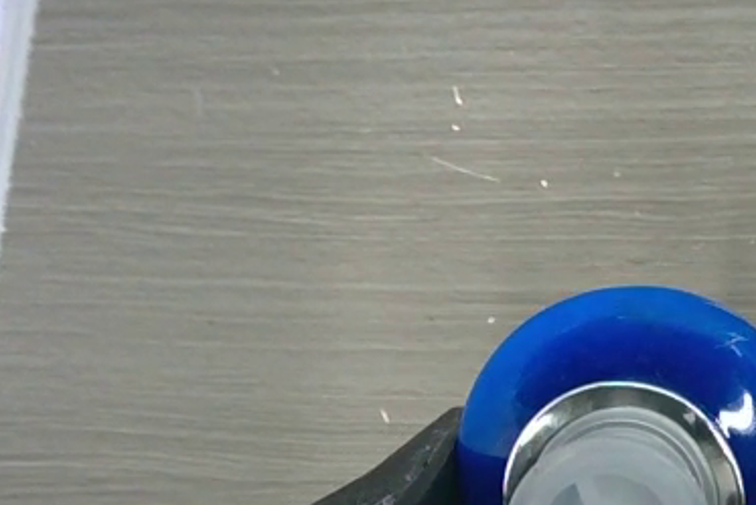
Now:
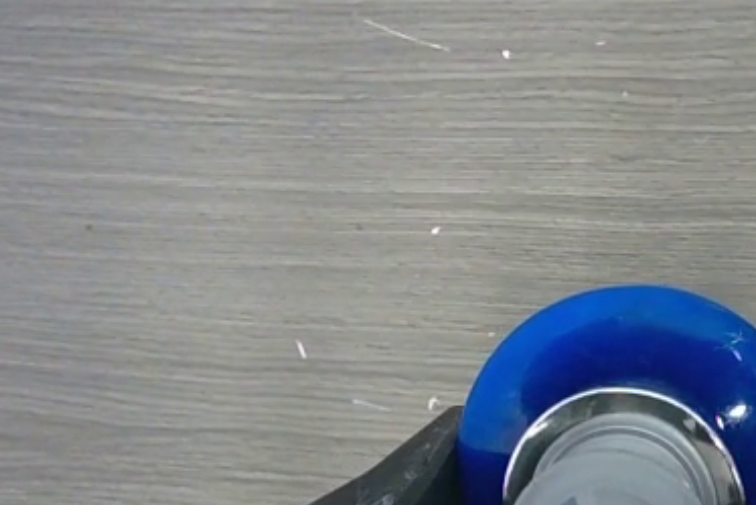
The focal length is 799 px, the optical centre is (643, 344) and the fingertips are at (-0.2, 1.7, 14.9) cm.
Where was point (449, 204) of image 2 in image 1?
[502, 300]
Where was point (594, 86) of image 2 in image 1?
[613, 207]
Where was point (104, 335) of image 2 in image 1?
[223, 408]
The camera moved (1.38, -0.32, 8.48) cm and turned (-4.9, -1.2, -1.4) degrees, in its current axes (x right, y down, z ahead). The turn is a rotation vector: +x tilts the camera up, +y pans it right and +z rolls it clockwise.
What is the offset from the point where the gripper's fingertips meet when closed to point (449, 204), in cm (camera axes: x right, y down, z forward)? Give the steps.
In image 1: (502, 300)
Lens distortion: small
Corrected for the turn = (502, 300) rotated by (4.9, 1.2, 1.4) degrees = (520, 228)
Parallax in x = 520 - 449 = 71 px
Pixels from centre = 520 - 643 = -123 px
Depth = (focal length * move right - pixels from centre * move ahead) / parallax = (799 * 1.38 - (-123) * 8.48) / 71 = (1102.62 - (-1043.04)) / 71 = 2145.66 / 71 = 30.2 cm
Right of the camera = (x - centre x) * depth / focal length = (449 - 643) * 30.2 / 799 = -7.3 cm
Down from the camera = (y - centre y) * depth / focal length = (204 - 344) * 30.2 / 799 = -5.3 cm
Offset = (right, down, depth) - fingertips = (-7.3, -5.3, 30.2) - (-0.2, 1.7, 14.9) = (-7.1, -7.0, 15.3) cm
Would the fingertips close on that exact spot? no
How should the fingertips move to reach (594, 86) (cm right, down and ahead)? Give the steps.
In image 1: (613, 207)
Lens distortion: small
Corrected for the turn = (613, 207) rotated by (4.9, 1.2, 1.4) degrees = (634, 135)
Parallax in y = 135 - 86 = 49 px
Pixels from centre = 135 - 344 = -209 px
Depth = (focal length * move down - pixels from centre * move ahead) / parallax = (799 * (-0.32) - (-209) * 8.48) / 49 = (-255.68 - (-1772.32)) / 49 = 1516.64 / 49 = 31.0 cm
Right of the camera = (x - centre x) * depth / focal length = (594 - 643) * 31.0 / 799 = -1.9 cm
Down from the camera = (y - centre y) * depth / focal length = (86 - 344) * 31.0 / 799 = -10.0 cm
Offset = (right, down, depth) - fingertips = (-1.9, -10.0, 31.0) - (-0.2, 1.7, 14.9) = (-1.7, -11.7, 16.1) cm
Would the fingertips close on that exact spot? no
